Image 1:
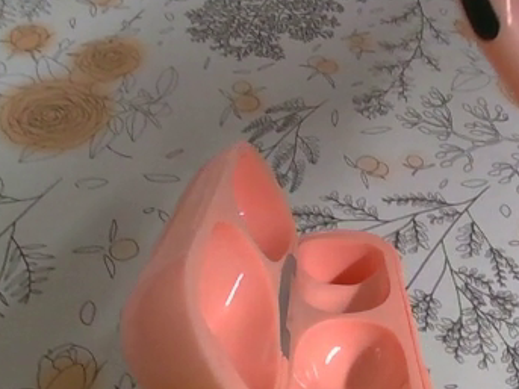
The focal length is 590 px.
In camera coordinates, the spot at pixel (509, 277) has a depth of 19.9 cm.
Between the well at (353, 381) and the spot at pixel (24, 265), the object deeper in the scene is the spot at pixel (24, 265).
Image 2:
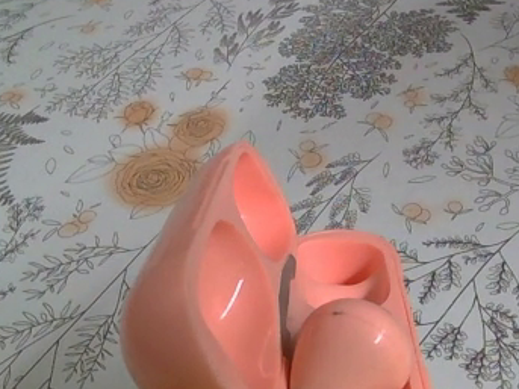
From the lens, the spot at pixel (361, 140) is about 30.7 cm away.
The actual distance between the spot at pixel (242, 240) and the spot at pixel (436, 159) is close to 22.6 cm.
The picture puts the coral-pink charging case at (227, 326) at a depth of 7.1 cm.
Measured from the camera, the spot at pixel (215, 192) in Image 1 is 8.3 cm away.
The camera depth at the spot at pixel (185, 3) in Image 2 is 43.1 cm.
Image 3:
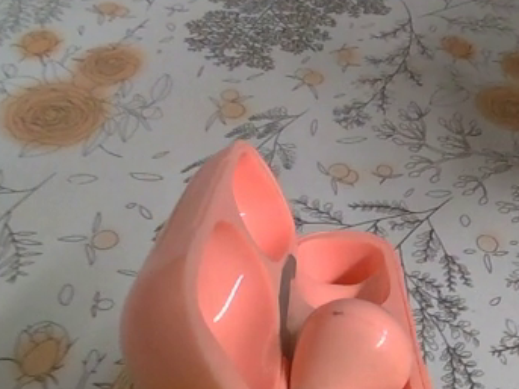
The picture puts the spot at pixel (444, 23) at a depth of 34.3 cm.
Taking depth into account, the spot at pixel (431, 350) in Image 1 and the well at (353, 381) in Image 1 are 11.0 cm apart.
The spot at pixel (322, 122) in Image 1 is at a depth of 25.3 cm.
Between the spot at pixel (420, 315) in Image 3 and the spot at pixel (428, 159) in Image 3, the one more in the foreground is the spot at pixel (420, 315) in Image 3.
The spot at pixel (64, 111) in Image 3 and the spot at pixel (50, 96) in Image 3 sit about 1.3 cm from each other.
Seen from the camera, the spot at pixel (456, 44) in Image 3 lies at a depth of 32.8 cm.
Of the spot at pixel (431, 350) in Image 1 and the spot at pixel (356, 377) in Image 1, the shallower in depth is the spot at pixel (356, 377) in Image 1.
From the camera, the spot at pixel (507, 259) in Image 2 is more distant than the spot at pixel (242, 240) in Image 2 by 15.6 cm.
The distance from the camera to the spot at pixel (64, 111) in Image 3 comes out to 27.6 cm.
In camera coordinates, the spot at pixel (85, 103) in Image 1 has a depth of 25.5 cm.
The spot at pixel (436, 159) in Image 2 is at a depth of 29.0 cm.
